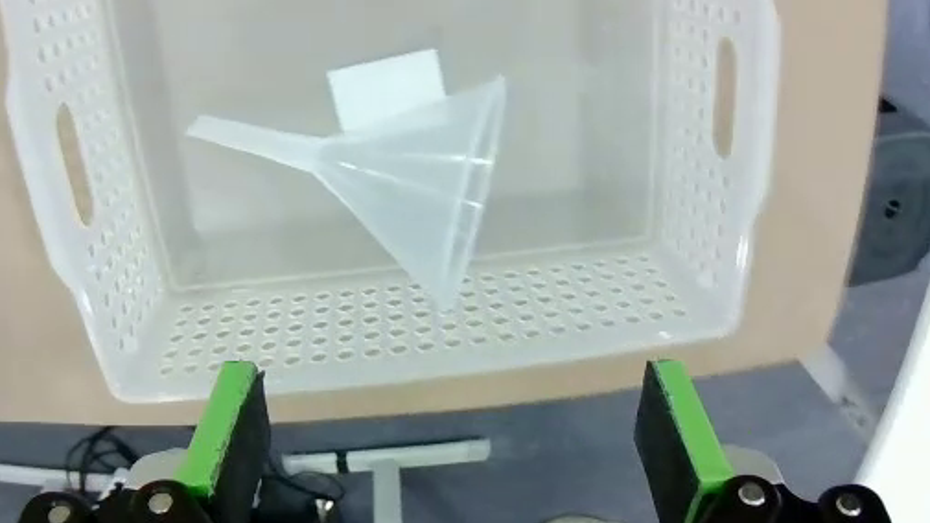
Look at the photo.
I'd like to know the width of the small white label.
3 cm
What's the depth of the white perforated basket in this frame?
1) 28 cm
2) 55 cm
1
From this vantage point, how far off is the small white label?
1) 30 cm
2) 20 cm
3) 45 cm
1
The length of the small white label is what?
5 cm
